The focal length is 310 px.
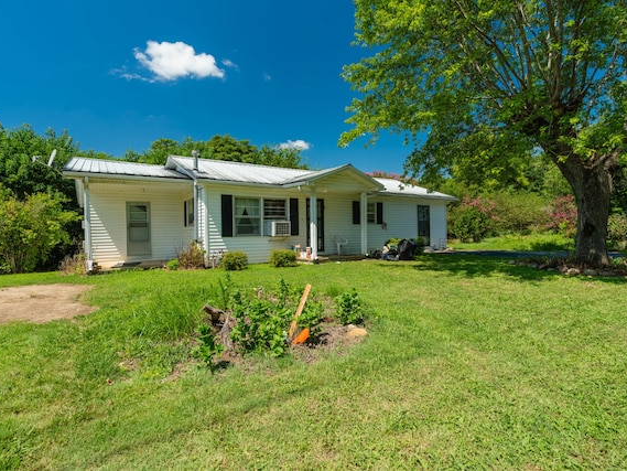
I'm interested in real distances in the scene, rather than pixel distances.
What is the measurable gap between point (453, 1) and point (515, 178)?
5.23 m

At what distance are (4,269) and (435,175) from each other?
14.2 metres

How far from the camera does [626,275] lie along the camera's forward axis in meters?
7.93

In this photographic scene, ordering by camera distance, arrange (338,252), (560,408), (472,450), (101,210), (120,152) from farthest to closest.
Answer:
(120,152) → (338,252) → (101,210) → (560,408) → (472,450)

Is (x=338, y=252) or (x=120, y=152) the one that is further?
(x=120, y=152)

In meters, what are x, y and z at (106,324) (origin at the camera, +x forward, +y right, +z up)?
(4.08, -2.76, -1.19)

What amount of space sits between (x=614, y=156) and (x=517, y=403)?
9.03 meters

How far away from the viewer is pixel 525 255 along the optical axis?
12.9 m

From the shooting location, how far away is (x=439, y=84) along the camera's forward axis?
9.00 metres

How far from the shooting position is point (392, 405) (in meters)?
2.42

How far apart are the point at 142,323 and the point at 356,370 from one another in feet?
8.51

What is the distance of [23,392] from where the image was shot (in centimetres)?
252

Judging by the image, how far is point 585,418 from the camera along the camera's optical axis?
7.45ft

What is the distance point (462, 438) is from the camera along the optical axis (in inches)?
80.8

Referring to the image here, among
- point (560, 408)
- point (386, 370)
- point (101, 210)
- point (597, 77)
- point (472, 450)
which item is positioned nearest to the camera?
point (472, 450)

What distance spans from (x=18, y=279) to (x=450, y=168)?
13.0m

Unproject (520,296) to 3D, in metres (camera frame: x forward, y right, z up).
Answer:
(6.03, 3.86, -1.13)

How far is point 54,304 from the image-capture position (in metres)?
5.43

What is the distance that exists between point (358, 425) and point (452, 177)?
1008cm

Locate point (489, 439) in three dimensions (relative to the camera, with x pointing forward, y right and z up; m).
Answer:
(2.05, 1.12, -1.30)

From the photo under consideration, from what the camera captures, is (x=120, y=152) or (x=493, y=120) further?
(x=120, y=152)

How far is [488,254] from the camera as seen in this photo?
14157mm
